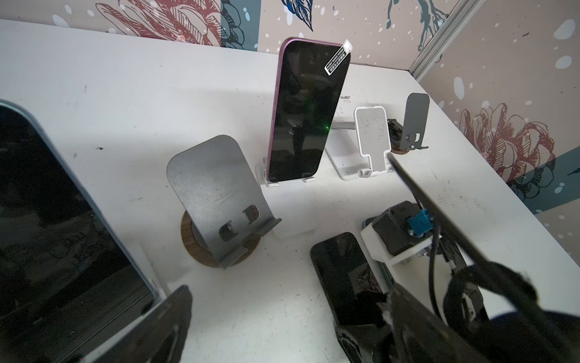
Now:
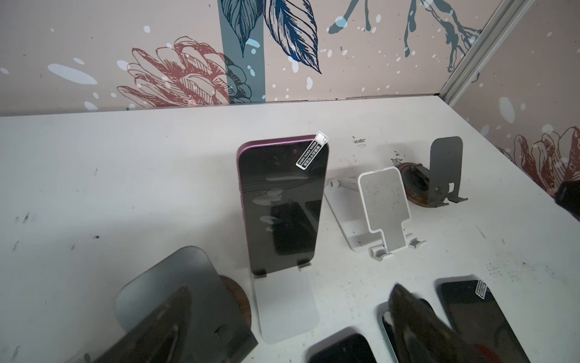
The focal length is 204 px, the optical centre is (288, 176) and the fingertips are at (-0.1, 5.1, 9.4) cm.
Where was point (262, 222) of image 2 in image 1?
[288, 124]
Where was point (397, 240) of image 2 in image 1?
[379, 164]
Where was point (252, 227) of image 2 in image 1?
[278, 126]
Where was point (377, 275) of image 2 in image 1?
[360, 197]
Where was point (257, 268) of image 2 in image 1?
[271, 175]
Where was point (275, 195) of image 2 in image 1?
[303, 96]
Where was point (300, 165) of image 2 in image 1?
[327, 69]
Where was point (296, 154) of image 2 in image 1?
[327, 57]
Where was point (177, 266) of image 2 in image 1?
[215, 150]
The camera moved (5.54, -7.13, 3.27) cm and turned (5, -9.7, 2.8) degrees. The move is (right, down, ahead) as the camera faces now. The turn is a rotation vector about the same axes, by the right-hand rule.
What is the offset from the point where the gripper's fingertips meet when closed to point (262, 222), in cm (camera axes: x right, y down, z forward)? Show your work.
Same point in image 1: (288, 124)
Lens distortion: small, but non-square pixels can throw off triangulation
Estimated depth ≈ 18.0 cm
Right of the camera ≈ -2.3 cm
Down from the camera ≈ 3.8 cm
Offset = (right, down, depth) - fingertips = (-2.3, 3.8, 18.0) - (-0.1, 5.1, 9.4) = (-2.2, -1.3, 8.6) cm
Is that point where the fingertips would close? no
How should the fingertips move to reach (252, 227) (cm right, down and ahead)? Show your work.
Same point in image 1: (278, 126)
Lens distortion: small, but non-square pixels can throw off triangulation
Estimated depth ≈ 17.9 cm
Right of the camera ≈ -3.2 cm
Down from the camera ≈ 4.1 cm
Offset = (right, down, depth) - fingertips = (-3.2, 4.1, 17.9) - (-0.1, 5.1, 9.4) = (-3.1, -1.0, 8.5) cm
Is that point where the fingertips would close? no
